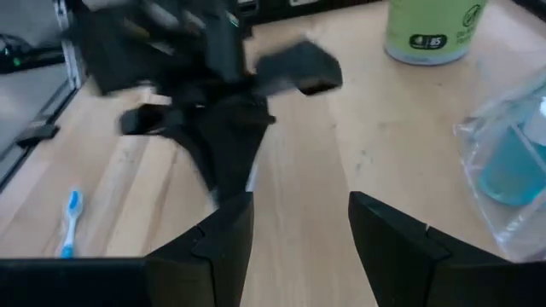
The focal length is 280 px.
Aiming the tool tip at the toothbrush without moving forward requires 22.5 centimeters left and 10.0 centimeters down.
